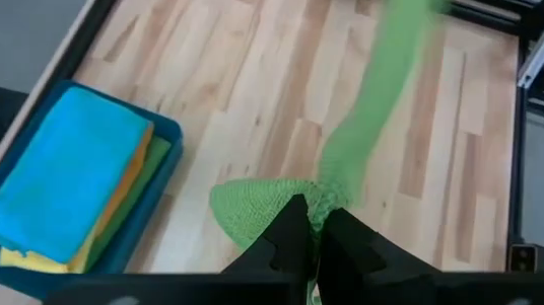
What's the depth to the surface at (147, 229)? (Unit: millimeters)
461
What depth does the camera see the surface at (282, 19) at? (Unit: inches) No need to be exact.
23
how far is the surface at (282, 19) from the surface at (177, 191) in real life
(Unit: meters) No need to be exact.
0.35
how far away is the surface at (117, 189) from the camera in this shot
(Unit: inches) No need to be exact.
17
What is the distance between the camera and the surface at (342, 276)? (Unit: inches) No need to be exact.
3
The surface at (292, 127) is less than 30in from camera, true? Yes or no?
Yes.
